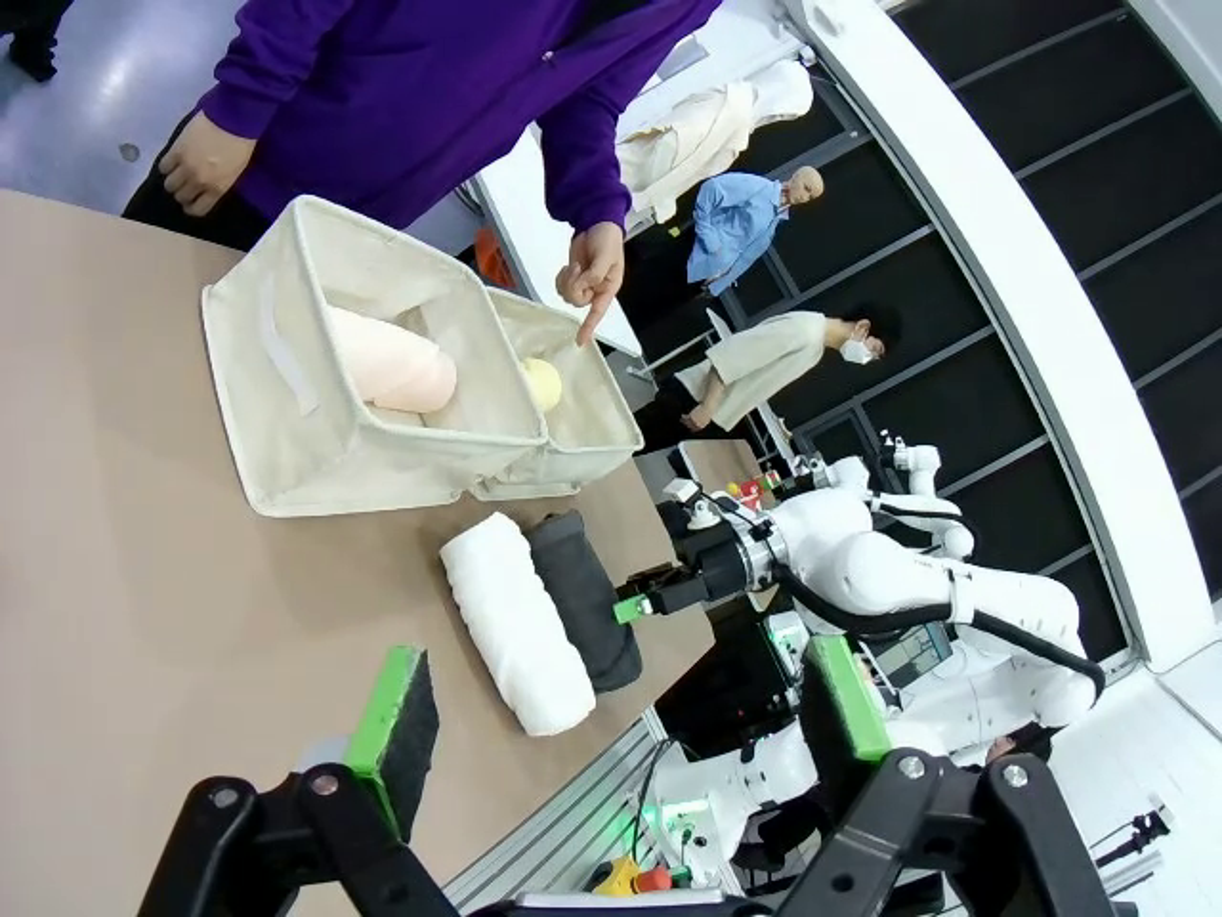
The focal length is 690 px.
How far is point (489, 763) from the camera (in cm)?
57.7
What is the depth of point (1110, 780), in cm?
258.6
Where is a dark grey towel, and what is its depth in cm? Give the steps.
Location: (569, 572)
Edges: (548, 520), (622, 684)
Apparent size = √((622 − 548)² + (684 − 520)²) = 180 px
Physical size ≈ 20.0 cm
Depth = focal length × physical size / apparent size = 690 × 20.0 / 180 = 76.7 cm
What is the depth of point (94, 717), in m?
0.296
